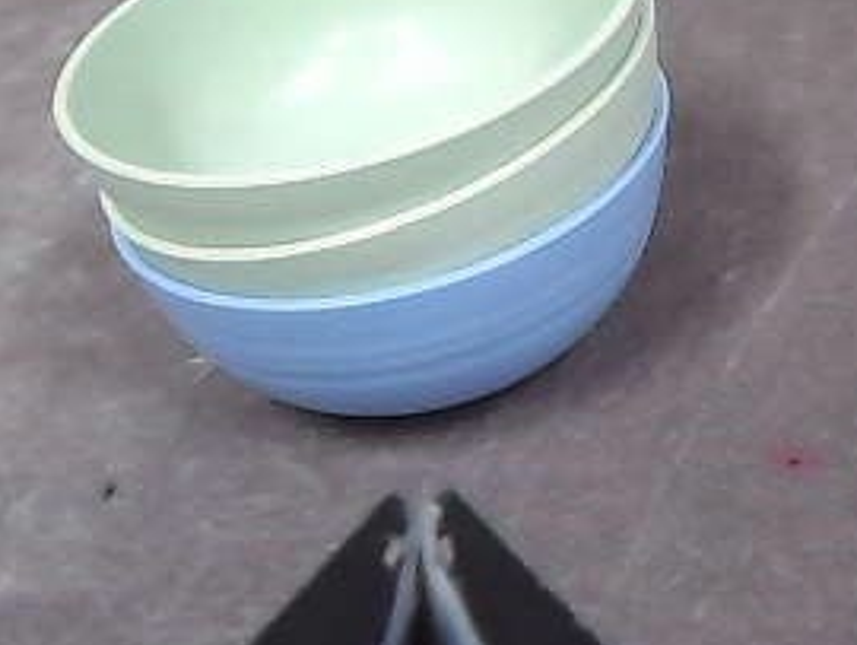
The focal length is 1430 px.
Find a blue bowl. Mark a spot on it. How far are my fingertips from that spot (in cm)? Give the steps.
Where the fingertips would meet: at (420, 532), depth ≈ 13.4 cm
Blue bowl: at (436, 341), depth ≈ 29.7 cm
Ahead = object depth − fingertip depth = 29.7 − 13.4 = 16.3 cm
Right of the fingertips ≈ 0.3 cm
Down from the fingertips ≈ -0.8 cm
Straight-line distance = √(ahead² + right² + down²) = √(16.3² + 0.3² + (-0.8)²) = 16.3 cm
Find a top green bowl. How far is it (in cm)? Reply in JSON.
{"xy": [357, 55], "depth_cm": 38.5}
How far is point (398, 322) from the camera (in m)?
0.291
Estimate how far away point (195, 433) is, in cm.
35.2
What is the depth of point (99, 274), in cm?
42.6
